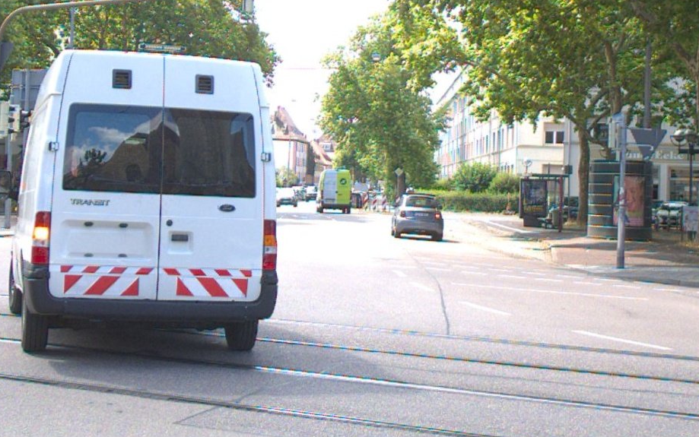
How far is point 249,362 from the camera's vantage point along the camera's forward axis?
9544mm

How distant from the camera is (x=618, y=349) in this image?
37.5 ft

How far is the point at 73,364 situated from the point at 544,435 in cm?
368

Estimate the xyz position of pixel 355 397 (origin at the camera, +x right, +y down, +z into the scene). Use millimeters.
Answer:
(39, 1134, 8284)

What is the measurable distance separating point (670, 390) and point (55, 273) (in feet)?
14.8

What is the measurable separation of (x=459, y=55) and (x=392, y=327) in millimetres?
40888

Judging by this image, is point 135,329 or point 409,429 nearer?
point 409,429

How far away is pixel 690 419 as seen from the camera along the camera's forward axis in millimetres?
8002

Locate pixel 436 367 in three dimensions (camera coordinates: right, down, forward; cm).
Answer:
(68, 111, 970)

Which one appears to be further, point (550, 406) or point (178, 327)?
point (178, 327)

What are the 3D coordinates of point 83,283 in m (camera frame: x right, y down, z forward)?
(-1.94, 0.45, 8.93)

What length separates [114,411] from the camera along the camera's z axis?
25.0 feet

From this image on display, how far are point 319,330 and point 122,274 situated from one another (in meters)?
3.36

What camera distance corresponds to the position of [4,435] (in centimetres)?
695

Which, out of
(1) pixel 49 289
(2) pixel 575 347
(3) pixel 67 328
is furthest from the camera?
(2) pixel 575 347

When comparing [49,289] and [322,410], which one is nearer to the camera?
[322,410]

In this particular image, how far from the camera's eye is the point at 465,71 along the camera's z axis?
5905cm

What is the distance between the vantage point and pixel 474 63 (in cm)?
5473

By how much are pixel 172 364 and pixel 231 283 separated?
783 mm

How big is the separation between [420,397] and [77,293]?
2.57 metres

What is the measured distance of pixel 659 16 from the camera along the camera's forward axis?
37494 mm

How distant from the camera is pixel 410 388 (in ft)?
28.6

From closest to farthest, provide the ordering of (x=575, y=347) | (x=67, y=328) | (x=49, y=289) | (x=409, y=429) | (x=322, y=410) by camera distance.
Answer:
(x=409, y=429)
(x=322, y=410)
(x=49, y=289)
(x=67, y=328)
(x=575, y=347)
